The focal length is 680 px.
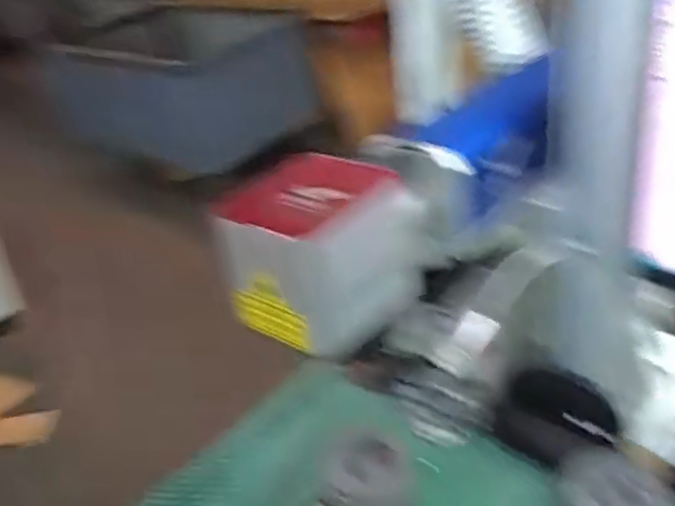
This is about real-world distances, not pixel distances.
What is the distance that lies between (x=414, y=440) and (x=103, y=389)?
5.529 feet

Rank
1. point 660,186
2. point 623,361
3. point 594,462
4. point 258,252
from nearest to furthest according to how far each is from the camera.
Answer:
point 258,252 < point 660,186 < point 594,462 < point 623,361

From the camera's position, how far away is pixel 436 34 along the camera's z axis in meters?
1.207

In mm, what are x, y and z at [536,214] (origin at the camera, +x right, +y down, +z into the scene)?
(208, -40, 715)

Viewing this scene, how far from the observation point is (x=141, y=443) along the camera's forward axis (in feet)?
7.274

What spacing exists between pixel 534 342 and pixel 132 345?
1690mm

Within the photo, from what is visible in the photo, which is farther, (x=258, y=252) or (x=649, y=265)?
(x=649, y=265)

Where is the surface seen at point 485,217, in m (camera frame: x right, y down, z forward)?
(0.147, -0.036, 0.682)

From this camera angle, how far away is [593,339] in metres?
0.876

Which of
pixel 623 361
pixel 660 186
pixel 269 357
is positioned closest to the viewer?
pixel 660 186

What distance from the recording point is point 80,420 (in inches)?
87.81

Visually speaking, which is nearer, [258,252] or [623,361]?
[258,252]

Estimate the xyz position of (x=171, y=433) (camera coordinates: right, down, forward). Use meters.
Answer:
(-0.541, 0.588, 2.231)

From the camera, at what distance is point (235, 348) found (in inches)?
87.20

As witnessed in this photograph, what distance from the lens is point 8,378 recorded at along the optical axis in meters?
2.238

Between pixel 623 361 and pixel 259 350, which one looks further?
pixel 259 350

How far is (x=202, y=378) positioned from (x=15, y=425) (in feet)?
1.986

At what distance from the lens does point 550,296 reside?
32.92 inches

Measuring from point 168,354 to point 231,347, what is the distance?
0.224 metres

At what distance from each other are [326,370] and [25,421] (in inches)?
64.14

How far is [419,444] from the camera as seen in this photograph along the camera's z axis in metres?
0.807

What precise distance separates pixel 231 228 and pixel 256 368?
180.9 cm

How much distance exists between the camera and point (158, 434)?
87.42 inches
